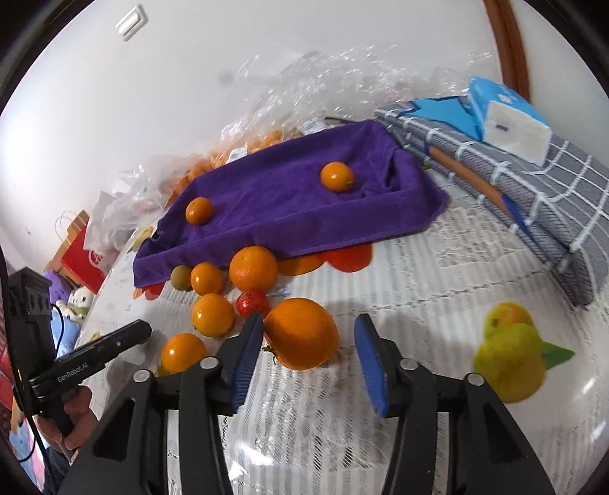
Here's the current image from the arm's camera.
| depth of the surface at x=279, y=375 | 5.4 in |
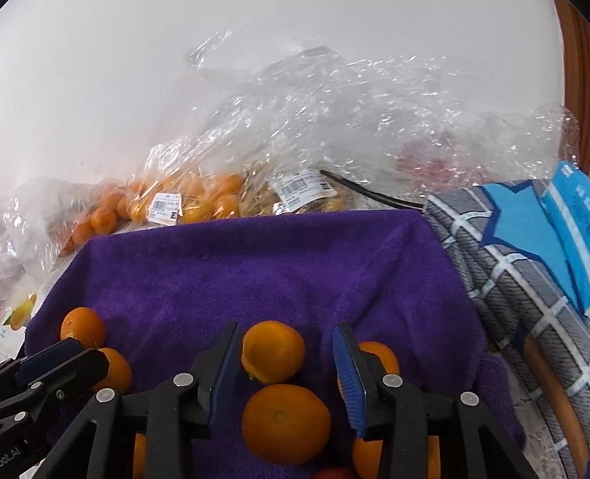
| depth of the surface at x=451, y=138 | 10.3 in |
